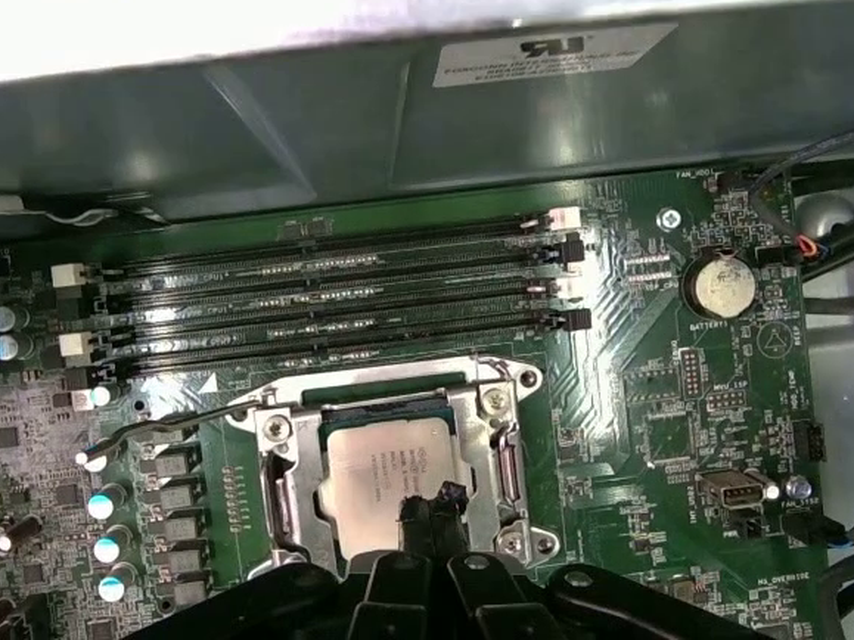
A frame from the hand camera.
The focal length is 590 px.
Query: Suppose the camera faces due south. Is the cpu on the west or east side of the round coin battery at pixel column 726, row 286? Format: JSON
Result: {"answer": "east"}
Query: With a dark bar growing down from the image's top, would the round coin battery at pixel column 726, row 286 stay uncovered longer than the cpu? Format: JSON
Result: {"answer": "no"}
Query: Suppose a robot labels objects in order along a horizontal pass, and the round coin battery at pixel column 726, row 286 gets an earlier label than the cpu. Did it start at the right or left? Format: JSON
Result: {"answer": "right"}
